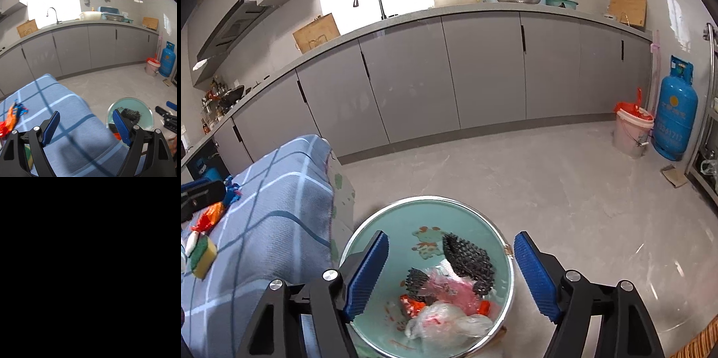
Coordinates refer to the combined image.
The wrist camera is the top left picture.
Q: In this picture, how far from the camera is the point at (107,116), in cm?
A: 29.7 cm from the camera.
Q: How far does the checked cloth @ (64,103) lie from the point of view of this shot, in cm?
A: The depth is 24.8 cm.
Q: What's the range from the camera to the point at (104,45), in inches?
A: Roughly 41.1 in.
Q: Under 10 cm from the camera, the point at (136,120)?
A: No.
